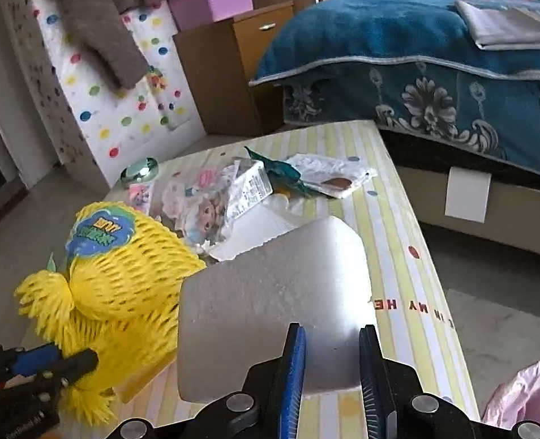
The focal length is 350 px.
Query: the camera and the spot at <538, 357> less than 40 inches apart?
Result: yes
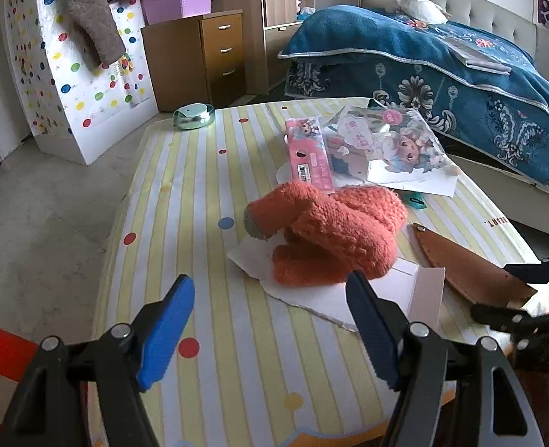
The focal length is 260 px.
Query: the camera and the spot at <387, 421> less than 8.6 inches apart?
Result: yes
